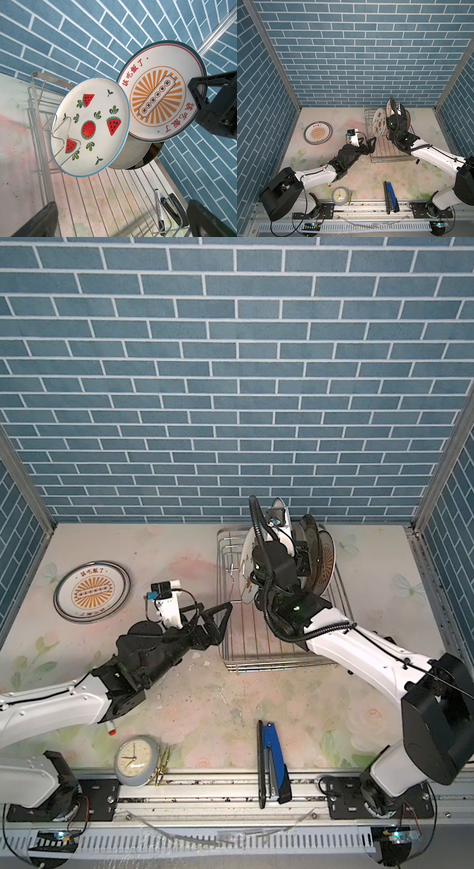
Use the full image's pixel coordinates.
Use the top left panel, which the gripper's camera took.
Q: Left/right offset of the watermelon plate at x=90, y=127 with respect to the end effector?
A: 6.6 centimeters left
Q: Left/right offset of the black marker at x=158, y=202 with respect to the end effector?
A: 12.5 centimeters right
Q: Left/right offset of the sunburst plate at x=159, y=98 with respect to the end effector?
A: 7.6 centimeters right
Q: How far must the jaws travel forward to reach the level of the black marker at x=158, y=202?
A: 23.3 centimeters
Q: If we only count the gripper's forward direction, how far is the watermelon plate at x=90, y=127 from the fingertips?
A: 20.0 centimeters
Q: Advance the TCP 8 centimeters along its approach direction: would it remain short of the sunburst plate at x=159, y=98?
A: yes
